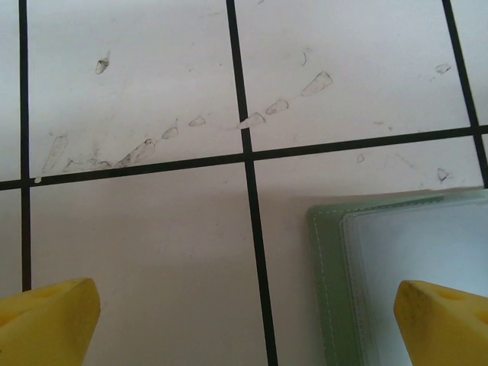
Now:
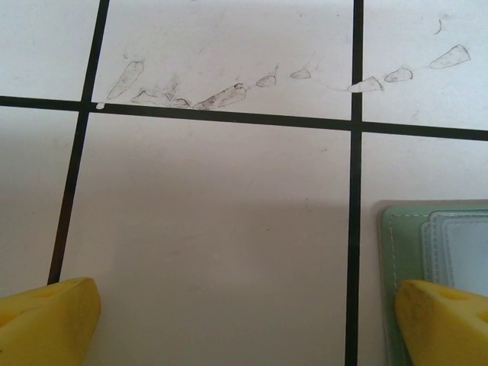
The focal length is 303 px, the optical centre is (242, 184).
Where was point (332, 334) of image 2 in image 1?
[253, 329]
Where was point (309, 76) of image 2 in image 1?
[204, 122]
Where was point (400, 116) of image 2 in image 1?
[283, 141]
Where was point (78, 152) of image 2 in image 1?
[27, 222]
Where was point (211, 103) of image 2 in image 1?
[128, 160]
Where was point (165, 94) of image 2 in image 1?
[90, 160]
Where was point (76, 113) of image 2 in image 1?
[19, 189]
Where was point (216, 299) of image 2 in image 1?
[159, 319]
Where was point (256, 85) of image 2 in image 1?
[162, 137]
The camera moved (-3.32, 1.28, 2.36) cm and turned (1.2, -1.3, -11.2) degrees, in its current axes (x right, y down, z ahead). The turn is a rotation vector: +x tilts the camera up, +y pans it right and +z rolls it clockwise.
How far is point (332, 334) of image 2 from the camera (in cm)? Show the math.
In image 1: (253, 329)
Lens distortion: small
Corrected for the turn = (253, 329) rotated by (-1.2, 1.3, 11.2) degrees = (231, 337)
Shift in x = 231 - 332 = -101 px
Pixels from centre = 231 - 242 = -11 px
Depth = (focal length · move right - pixels from centre · move ahead) / shift = (303 · (-3.32) - (-11) · 2.36) / (-101) = (-1005.96 - (-25.96)) / (-101) = -980 / (-101) = 9.7 cm
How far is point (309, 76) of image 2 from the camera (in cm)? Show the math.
In image 1: (204, 122)
Lens distortion: small
Corrected for the turn = (204, 122) rotated by (-1.2, 1.3, 11.2) degrees = (223, 123)
Shift in x = 223 - 309 = -86 px
Pixels from centre = 223 - 242 = -19 px
Depth = (focal length · move right - pixels from centre · move ahead) / shift = (303 · (-3.32) - (-19) · 2.36) / (-86) = (-1005.96 - (-44.84)) / (-86) = -961.12 / (-86) = 11.2 cm
